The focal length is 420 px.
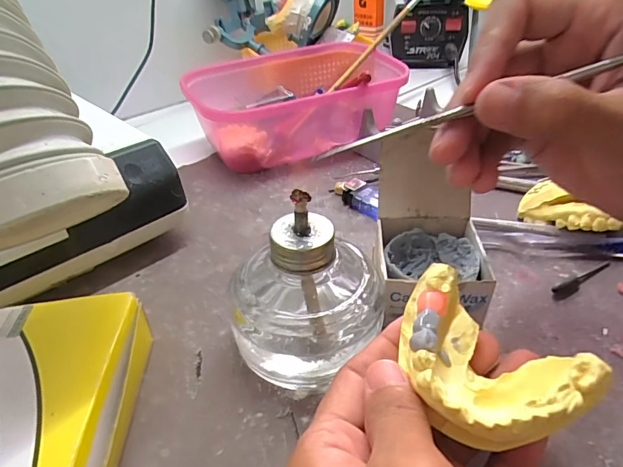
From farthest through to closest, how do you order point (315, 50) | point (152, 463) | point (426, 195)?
point (315, 50) → point (426, 195) → point (152, 463)

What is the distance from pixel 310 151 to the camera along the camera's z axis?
389 mm

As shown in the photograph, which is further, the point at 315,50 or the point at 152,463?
the point at 315,50

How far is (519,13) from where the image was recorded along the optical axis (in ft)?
0.525

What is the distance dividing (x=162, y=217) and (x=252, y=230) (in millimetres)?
62

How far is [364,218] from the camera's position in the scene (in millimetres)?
309

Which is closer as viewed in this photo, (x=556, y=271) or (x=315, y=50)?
(x=556, y=271)

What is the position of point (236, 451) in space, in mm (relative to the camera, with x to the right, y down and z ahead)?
(-31, 91, 177)

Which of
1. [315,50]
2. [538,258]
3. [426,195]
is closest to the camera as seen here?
[426,195]

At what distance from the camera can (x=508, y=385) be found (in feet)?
0.474

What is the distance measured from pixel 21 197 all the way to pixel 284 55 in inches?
13.25

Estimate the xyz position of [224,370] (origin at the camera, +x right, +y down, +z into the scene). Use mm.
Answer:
(-43, 68, 210)

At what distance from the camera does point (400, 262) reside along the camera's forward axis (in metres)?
0.252

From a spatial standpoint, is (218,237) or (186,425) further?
(218,237)

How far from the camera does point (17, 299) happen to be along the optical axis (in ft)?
0.750

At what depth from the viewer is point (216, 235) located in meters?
0.299

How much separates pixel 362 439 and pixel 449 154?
4.35 inches

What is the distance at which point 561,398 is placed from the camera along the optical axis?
0.132 metres

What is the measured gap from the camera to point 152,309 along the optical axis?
243 mm

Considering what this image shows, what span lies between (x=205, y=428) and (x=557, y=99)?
18.8 cm

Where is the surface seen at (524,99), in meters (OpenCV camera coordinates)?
(0.076, -0.048, 0.150)

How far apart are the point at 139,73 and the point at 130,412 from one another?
363 millimetres

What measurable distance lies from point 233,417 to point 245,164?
0.225m
